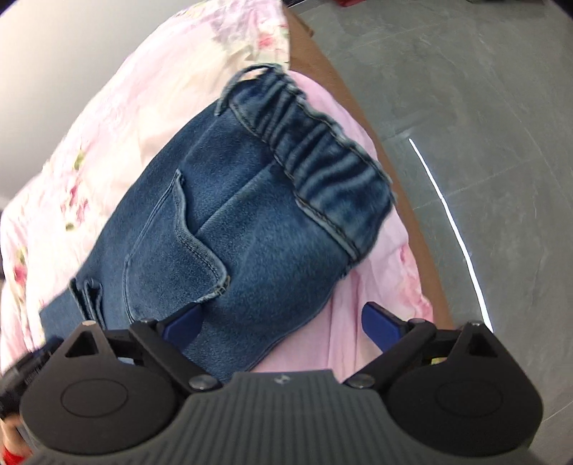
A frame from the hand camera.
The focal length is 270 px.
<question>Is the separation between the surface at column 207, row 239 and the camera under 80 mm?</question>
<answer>nope</answer>
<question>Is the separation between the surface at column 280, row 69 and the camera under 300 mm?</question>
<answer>yep</answer>
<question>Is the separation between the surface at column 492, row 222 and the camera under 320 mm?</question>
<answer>nope</answer>
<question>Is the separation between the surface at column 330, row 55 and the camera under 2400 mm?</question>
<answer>yep</answer>
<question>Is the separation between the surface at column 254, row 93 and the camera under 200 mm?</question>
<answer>yep</answer>
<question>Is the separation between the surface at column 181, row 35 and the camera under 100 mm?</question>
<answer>nope</answer>
